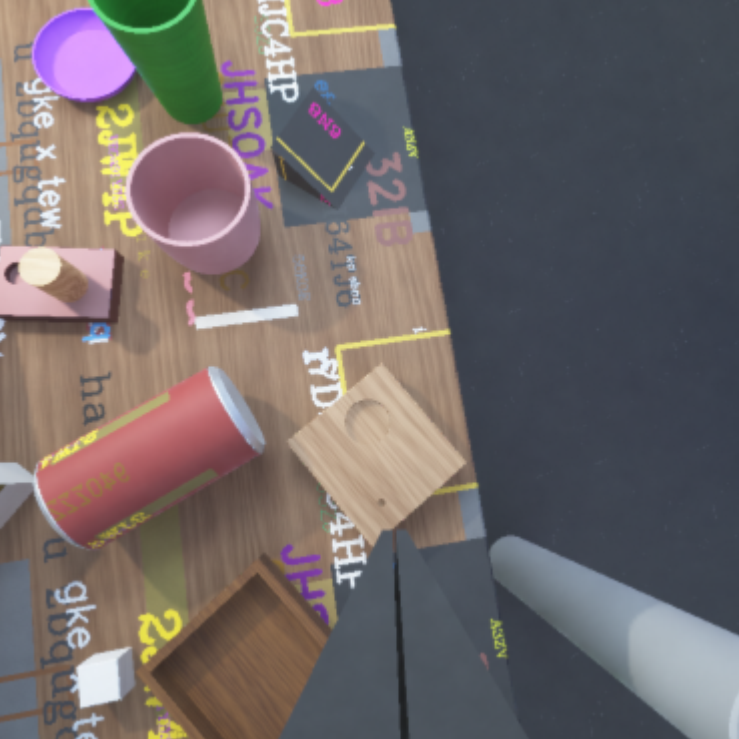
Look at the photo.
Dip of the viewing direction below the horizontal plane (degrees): 80
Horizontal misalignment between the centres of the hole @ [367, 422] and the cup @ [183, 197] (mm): 185
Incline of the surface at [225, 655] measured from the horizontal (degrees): 0
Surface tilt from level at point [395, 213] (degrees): 0
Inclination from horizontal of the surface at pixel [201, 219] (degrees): 0
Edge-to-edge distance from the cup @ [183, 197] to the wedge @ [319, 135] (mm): 27
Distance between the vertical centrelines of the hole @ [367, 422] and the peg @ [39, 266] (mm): 229
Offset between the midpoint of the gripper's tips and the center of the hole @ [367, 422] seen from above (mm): 50
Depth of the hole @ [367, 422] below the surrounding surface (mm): 5
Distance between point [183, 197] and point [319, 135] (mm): 111
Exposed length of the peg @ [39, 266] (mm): 37
